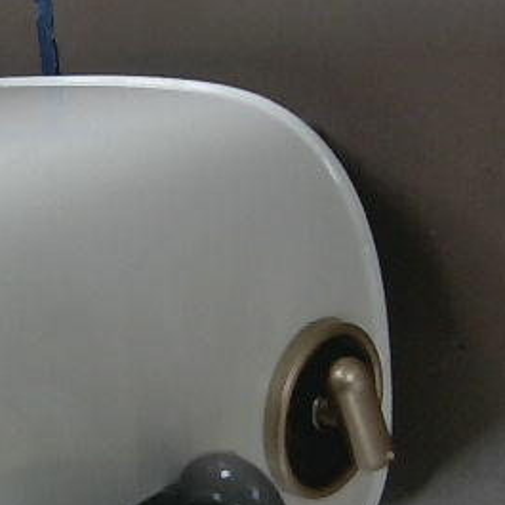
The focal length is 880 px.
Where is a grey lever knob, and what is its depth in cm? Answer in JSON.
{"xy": [246, 504], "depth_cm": 16.2}
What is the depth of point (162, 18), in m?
0.260
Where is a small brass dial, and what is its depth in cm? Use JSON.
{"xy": [347, 412], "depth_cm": 18.9}
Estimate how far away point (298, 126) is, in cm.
21.4
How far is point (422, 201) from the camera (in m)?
0.211
